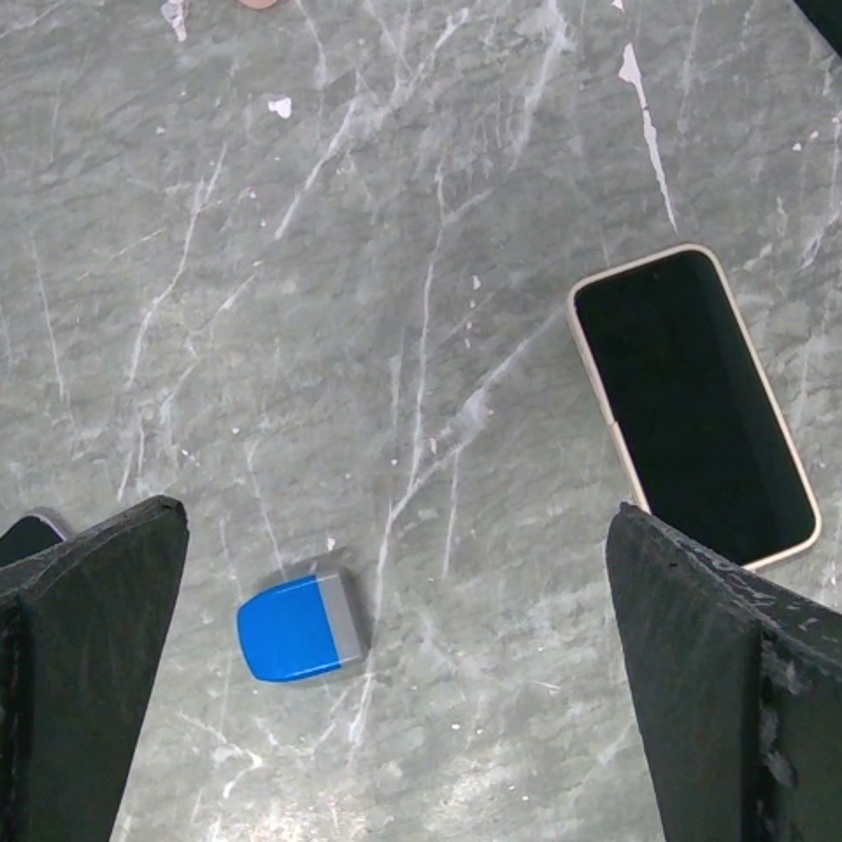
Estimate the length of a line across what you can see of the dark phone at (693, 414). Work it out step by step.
Actual size ≈ 7.4 cm
Opposite edges: (621, 444), (768, 385)
Size in the image = √((768 - 621)² + (444 - 385)²) = 158 px
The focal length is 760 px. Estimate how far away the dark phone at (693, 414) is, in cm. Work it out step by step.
Distance from the camera = focal length × actual size / size in the image = 760 × 7.4 / 158 = 35.6 cm
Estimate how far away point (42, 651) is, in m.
0.09
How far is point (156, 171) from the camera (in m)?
0.39
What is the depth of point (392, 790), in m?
0.35
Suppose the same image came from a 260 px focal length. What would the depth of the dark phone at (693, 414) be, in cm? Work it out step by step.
Distance from the camera = focal length × actual size / size in the image = 260 × 7.4 / 158 = 12.2 cm
